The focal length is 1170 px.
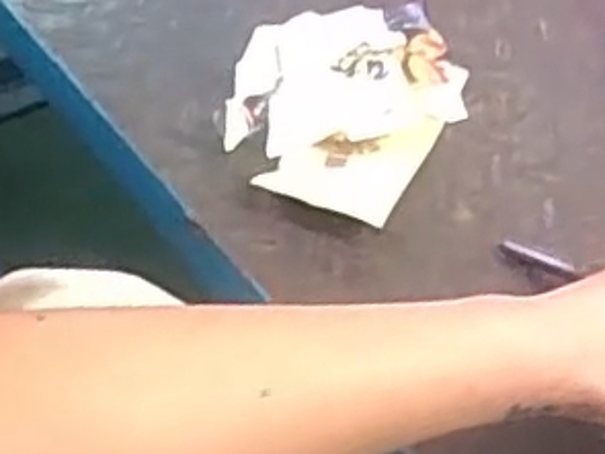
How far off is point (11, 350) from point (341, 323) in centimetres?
11.3

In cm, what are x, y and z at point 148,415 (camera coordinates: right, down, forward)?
(-4.6, 5.6, 35.2)

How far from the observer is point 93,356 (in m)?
0.352

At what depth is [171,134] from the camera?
0.600 m

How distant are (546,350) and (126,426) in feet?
0.495

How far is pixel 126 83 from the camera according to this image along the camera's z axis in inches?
25.22

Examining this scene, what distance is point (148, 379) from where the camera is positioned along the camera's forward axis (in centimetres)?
35.6

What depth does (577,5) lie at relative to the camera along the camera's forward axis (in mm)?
711

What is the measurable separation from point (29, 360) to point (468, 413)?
15.0 centimetres

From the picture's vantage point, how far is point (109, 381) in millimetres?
351

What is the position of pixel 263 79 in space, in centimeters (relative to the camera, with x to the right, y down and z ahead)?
(-2.0, -7.7, 60.0)

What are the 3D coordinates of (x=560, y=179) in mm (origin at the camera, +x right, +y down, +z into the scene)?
(133, -24, 597)

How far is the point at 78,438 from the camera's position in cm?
34.2

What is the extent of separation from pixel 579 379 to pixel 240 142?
0.245 m

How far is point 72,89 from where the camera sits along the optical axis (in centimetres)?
62.4

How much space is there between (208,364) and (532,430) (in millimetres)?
163

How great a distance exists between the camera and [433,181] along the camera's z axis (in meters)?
0.593

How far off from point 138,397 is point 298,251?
21.1 centimetres
